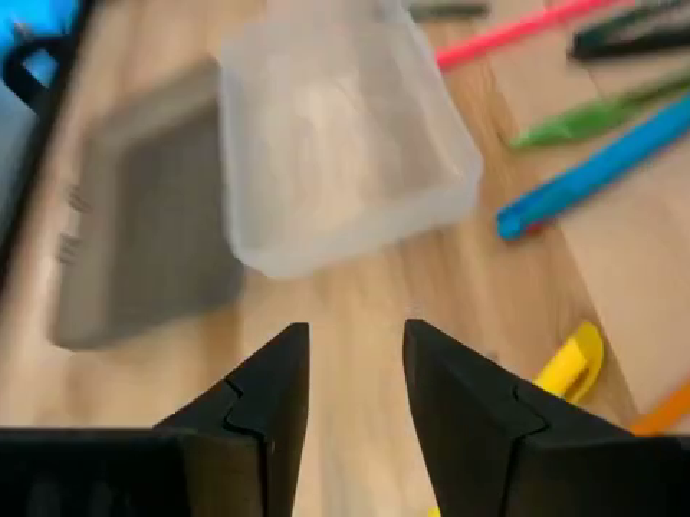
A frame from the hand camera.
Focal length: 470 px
Taking the gripper as zero, is the pink marker at pixel (512, 30)'s sideways error toward the camera's right or left?
Options: right | left
=> right
Rotate this image 180 degrees: would the pink marker at pixel (512, 30) then appear higher than the green pen at pixel (582, 122)?
Options: no | yes
=> no
Which direction in the picture, left or right, would the blue pen at pixel (558, 194) travel if it were pushed directly away from the gripper?
Options: right | left
=> right
To retreat from the pink marker at pixel (512, 30), should a gripper at the image's centre head right or left in the picture?
Options: left | right
=> left
